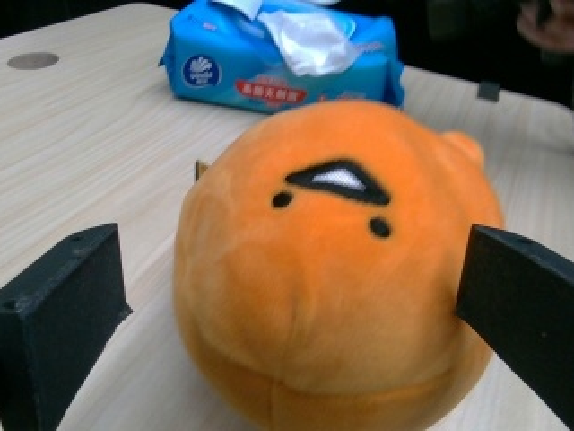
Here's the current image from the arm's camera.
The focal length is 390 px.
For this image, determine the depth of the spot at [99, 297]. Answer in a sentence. The spot at [99, 297] is at a depth of 7.1 cm.
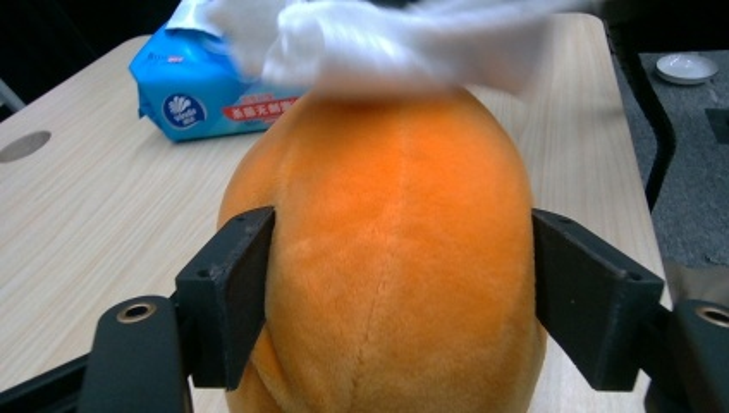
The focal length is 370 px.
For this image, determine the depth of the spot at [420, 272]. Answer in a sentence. The spot at [420, 272] is at a depth of 7.1 cm.
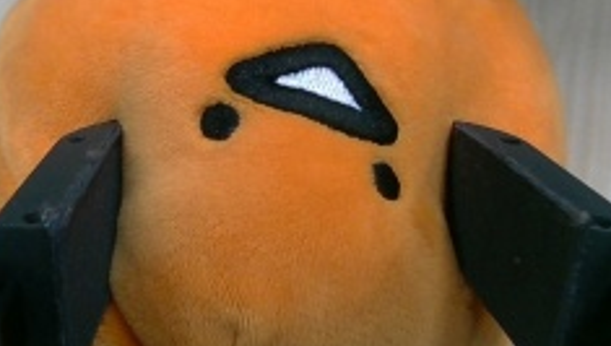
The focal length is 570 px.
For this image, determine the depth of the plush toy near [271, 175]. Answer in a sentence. The plush toy near [271, 175] is at a depth of 8.2 cm.
